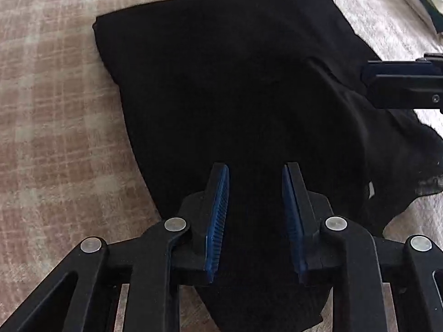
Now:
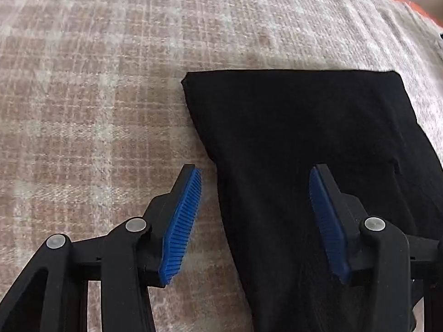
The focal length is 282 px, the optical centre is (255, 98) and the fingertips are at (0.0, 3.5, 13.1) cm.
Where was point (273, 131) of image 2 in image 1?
[177, 50]
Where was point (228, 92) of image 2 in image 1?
[133, 25]
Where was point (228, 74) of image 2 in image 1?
[132, 10]
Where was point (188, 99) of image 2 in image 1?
[97, 40]
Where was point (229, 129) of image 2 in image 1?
[131, 55]
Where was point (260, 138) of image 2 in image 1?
[163, 57]
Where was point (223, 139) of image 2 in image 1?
[125, 63]
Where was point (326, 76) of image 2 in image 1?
out of view
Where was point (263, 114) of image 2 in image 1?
[166, 37]
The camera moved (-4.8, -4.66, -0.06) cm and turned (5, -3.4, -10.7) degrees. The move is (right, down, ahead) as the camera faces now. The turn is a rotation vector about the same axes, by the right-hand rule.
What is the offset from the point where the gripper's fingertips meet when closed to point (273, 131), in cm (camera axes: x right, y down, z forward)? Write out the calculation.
Match in image 1: (177, 50)
Lens distortion: small
Corrected for the turn = (177, 50) rotated by (-5, 3.4, 10.7) degrees = (203, 64)
Parallax in x = 203 - 273 = -70 px
Pixels from centre = 203 - 255 = -52 px
Depth = (focal length · move right - pixels from centre · move ahead) / parallax = (282 · (-4.8) - (-52) · (-0.06)) / (-70) = (-1353.6 - 3.12) / (-70) = -1356.72 / (-70) = 19.4 cm
Right of the camera = (x - centre x) · depth / focal length = (273 - 255) · 19.4 / 282 = 1.2 cm
Down from the camera = (y - centre y) · depth / focal length = (131 - 98) · 19.4 / 282 = 2.3 cm
From the fingertips = (right, down, depth) - fingertips = (1.2, 2.3, 19.4) - (0.0, 3.5, 13.1) = (1.2, -1.2, 6.3) cm
Would closing now pinch that exact spot? no
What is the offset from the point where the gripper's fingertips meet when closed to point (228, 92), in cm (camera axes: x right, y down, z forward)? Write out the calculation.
Match in image 1: (133, 25)
Lens distortion: too large to triangulate
Depth by eye ≈ 19.3 cm
Right of the camera = (x - centre x) · depth / focal length = (228 - 255) · 19.3 / 282 = -1.8 cm
Down from the camera = (y - centre y) · depth / focal length = (92 - 98) · 19.3 / 282 = -0.4 cm
From the fingertips = (right, down, depth) - fingertips = (-1.8, -0.4, 19.3) - (0.0, 3.5, 13.1) = (-1.8, -3.9, 6.2) cm
Would closing now pinch that exact spot? no
